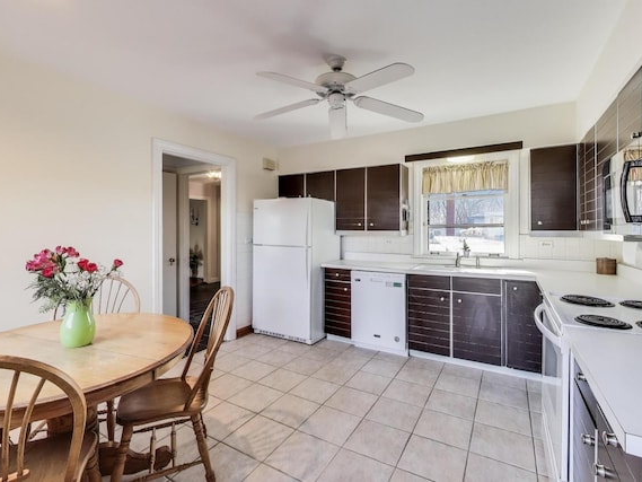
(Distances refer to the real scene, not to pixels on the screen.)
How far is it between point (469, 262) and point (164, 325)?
3.08 meters

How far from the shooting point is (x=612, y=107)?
5.77 feet

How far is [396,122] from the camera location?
360 centimetres

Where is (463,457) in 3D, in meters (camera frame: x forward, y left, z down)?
(1.86, -0.84, 1.28)

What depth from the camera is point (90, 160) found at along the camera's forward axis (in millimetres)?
2663

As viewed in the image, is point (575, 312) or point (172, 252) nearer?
point (575, 312)

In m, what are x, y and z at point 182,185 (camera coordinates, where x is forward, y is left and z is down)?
(4.58, 1.98, -0.79)

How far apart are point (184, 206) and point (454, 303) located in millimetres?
3739

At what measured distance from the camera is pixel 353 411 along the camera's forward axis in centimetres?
235

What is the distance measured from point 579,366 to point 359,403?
1689mm

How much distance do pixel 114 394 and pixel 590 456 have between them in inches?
66.7

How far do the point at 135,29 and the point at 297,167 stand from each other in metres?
2.83

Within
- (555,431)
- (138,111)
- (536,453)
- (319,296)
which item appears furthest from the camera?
(319,296)

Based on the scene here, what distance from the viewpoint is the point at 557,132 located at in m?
3.09

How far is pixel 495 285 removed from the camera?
287 cm

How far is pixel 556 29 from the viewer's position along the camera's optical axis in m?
1.94

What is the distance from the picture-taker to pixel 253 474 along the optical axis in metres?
1.76

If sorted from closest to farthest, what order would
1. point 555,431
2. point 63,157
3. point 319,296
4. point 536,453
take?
1. point 555,431
2. point 536,453
3. point 63,157
4. point 319,296

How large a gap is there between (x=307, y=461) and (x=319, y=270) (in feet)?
7.16

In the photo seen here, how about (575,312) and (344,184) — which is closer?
(575,312)

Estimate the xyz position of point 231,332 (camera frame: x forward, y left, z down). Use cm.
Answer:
(386, 107, 111)

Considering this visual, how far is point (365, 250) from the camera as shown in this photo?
4.20 m

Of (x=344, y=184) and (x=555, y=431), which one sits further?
(x=344, y=184)
